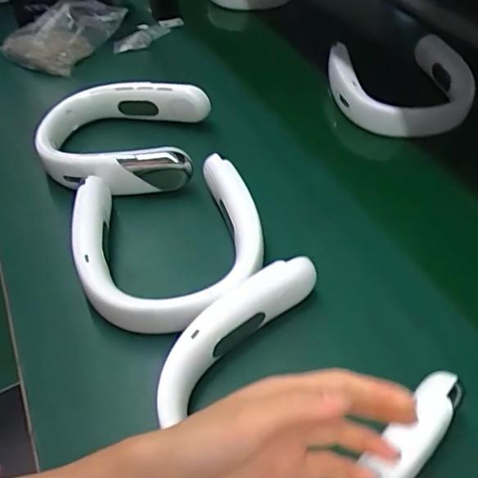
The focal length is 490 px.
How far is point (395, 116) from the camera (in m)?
0.676
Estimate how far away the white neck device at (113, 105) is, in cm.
61.9
